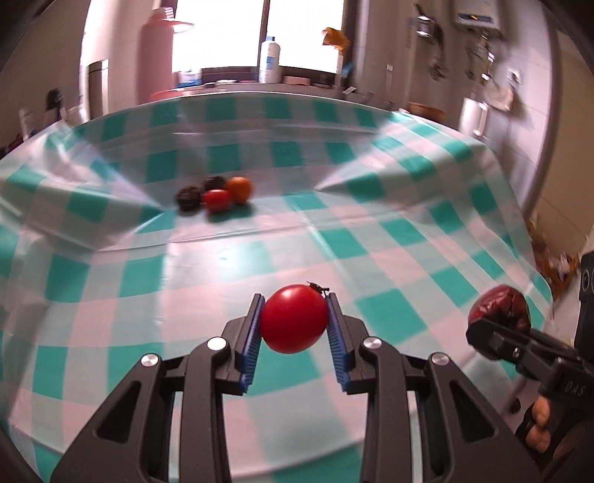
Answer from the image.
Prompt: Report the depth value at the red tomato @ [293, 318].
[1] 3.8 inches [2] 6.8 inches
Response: 1

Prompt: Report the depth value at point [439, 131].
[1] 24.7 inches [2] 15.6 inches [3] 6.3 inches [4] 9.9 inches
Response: 2

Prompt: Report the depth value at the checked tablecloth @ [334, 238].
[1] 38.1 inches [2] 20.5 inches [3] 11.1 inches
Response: 3

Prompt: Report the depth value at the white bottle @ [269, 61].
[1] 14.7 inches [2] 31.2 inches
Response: 2

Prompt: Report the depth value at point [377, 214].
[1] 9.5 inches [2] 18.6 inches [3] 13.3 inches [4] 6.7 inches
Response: 3

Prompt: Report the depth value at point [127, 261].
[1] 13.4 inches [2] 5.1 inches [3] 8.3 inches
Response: 3

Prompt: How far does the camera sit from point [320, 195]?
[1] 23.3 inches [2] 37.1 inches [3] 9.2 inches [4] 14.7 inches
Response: 4

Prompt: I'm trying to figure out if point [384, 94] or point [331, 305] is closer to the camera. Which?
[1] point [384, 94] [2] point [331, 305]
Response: 2

